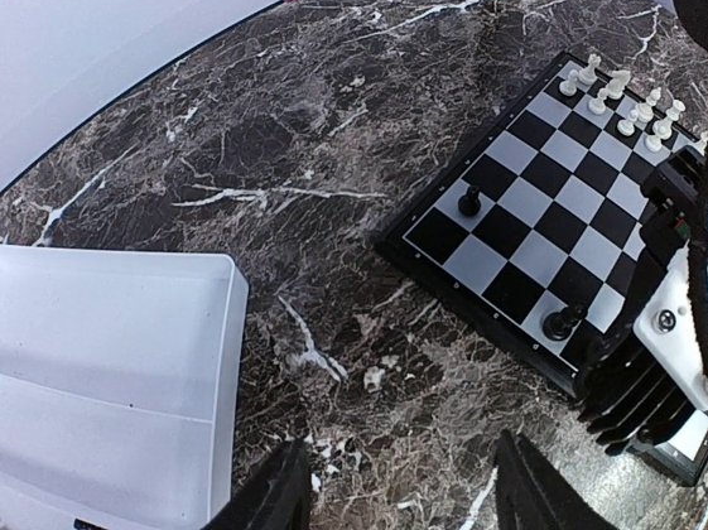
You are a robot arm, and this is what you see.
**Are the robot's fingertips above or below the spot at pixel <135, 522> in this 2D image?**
In the 2D image, the robot's fingertips are above the spot at pixel <135, 522>.

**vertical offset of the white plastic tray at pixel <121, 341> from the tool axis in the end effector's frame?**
Move the gripper 0.092 metres down.

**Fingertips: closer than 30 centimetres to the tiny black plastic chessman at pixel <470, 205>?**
Yes

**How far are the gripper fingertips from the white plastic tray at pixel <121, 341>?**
Estimated at 0.260 metres.

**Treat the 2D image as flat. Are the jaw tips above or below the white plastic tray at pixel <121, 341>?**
In the 2D image, the jaw tips are below the white plastic tray at pixel <121, 341>.

